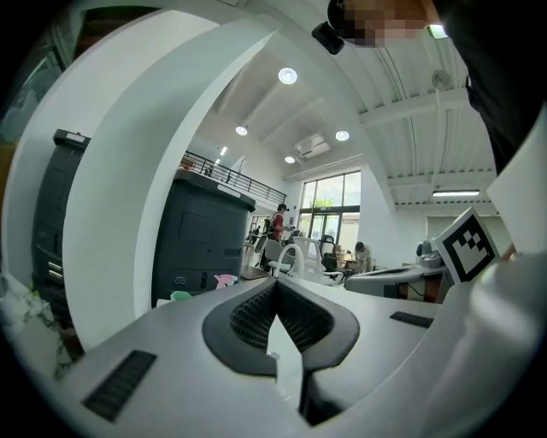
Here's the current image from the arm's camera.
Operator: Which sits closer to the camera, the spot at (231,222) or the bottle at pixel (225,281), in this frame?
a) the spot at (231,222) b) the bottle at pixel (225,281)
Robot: b
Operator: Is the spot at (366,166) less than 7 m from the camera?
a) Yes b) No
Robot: a
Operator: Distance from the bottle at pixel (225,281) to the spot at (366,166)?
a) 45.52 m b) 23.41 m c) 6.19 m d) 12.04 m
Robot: c
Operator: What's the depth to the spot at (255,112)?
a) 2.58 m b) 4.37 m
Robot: b
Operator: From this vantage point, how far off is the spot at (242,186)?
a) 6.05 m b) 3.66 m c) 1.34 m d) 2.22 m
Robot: a
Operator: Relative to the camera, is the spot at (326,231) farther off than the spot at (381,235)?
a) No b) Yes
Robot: b
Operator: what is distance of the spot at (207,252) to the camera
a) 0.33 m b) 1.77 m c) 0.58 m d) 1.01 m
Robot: c
